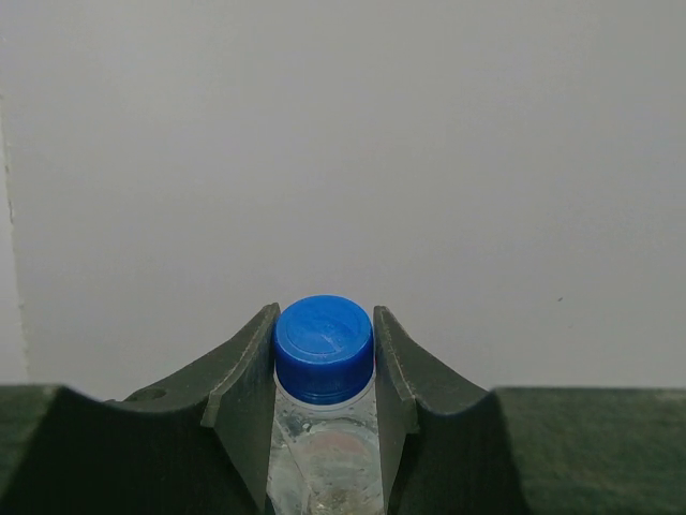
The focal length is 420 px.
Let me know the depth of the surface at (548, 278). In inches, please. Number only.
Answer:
15.9
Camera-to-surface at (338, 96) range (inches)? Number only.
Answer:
15.2
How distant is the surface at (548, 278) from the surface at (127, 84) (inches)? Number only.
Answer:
17.5
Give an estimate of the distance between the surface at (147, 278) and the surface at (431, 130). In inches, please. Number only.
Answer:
12.7
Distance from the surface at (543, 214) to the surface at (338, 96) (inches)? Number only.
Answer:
8.7
